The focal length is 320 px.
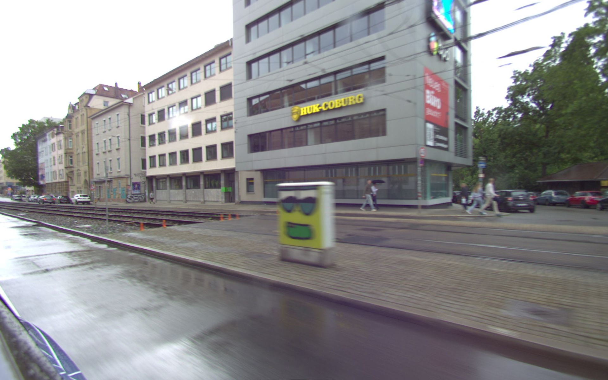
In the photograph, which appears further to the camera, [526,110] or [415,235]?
[526,110]

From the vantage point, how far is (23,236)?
31.8 ft

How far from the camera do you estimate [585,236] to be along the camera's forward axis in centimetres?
814

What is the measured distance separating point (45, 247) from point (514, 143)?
49.2 meters

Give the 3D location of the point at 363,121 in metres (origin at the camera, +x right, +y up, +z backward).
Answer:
(4.68, 4.79, -23.10)

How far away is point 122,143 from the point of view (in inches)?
1879

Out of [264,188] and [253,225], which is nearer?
[253,225]

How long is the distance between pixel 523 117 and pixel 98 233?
175 ft

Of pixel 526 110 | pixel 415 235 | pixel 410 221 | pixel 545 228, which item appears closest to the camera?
pixel 415 235

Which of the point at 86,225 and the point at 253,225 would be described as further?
the point at 86,225

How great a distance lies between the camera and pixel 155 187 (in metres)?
45.0

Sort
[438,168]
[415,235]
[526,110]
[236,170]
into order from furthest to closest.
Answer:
[526,110] > [236,170] > [438,168] > [415,235]

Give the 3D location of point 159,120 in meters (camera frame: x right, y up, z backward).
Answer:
(-19.54, 9.34, -44.07)

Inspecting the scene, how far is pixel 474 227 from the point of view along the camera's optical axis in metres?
10.00

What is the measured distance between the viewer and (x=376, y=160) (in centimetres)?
2021

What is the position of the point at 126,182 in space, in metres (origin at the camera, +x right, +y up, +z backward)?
(-25.93, 0.95, -47.48)

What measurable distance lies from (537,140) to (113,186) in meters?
61.1

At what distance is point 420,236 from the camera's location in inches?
316

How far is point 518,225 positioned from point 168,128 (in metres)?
41.4

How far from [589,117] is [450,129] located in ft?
60.7

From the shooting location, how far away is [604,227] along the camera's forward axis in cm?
930

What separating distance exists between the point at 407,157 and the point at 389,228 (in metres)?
10.6

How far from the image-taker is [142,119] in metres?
52.0
